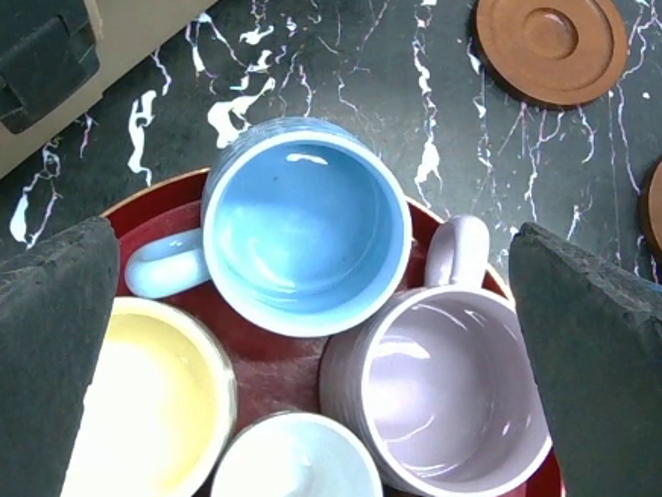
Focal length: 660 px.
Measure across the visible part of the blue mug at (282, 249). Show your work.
Real size ≈ 9.1 cm
Opposite edges: (206, 182), (362, 320)
Size in the image = √((362 − 206)² + (320 − 182)²) = 208 px
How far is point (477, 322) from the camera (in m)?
0.32
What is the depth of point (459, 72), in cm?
43.7
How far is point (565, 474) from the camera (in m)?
0.12
